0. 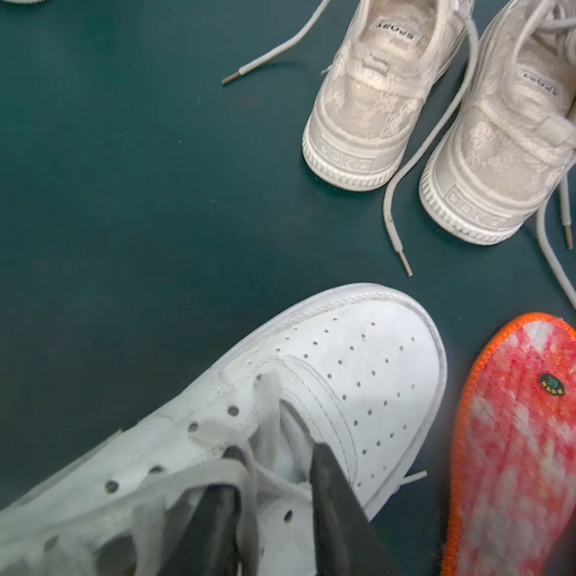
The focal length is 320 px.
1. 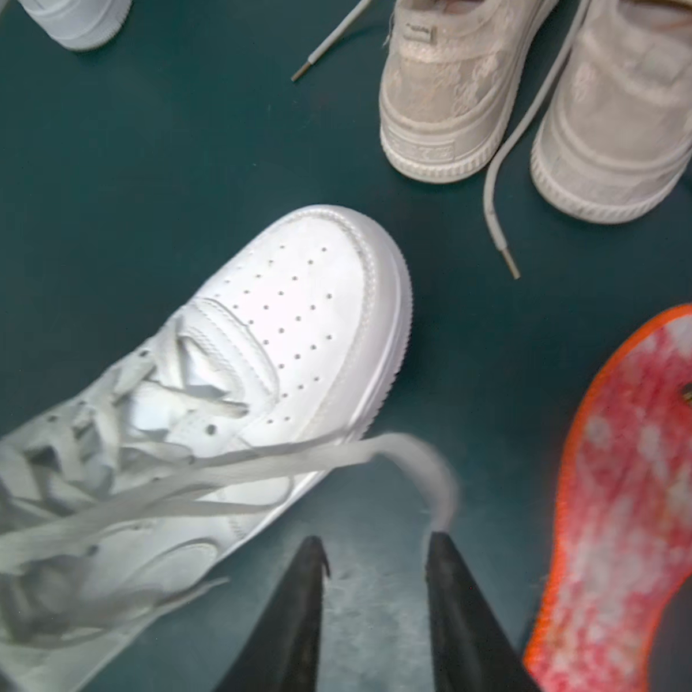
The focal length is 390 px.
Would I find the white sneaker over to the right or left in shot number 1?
Left
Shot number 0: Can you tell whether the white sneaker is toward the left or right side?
Right
